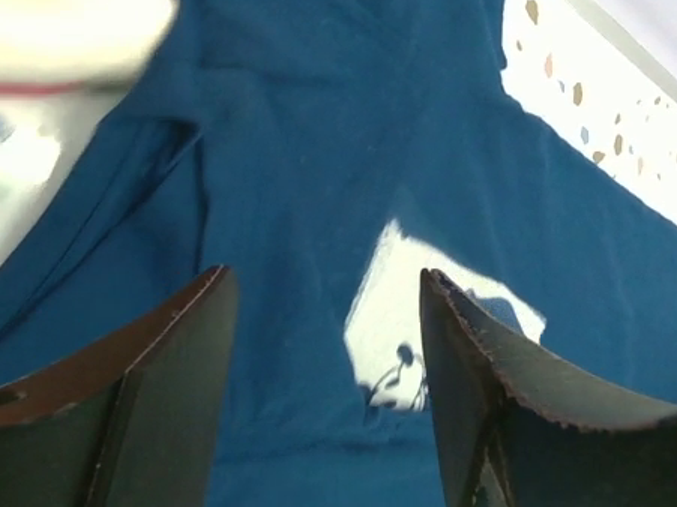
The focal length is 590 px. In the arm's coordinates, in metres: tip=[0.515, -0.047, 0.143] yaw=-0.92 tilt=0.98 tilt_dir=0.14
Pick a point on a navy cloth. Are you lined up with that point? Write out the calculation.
Navy cloth: at (320, 99)
Where the gripper would land if lowered vertically: (164, 233)
Offset right in the image ≈ 0.080 m
Offset up in the image ≈ 0.062 m
Image right, in the arm's axes = (cos(yaw), sin(yaw)) = (cos(-0.92), sin(-0.92)) = (0.606, -0.796)
Image up, in the arm's axes = (-sin(yaw), cos(yaw)) = (0.796, 0.606)
Move = offset right × image right + offset up × image up = 0.080 × (0.606, -0.796) + 0.062 × (0.796, 0.606) = (0.098, -0.026) m
New position = tip + move = (0.515, -0.047) + (0.098, -0.026) = (0.613, -0.073) m
Length of the move = √(0.098² + (-0.026)²) = 0.101 m
Lined up (within 0.02 m)? 0.101 ≥ 0.02, so no
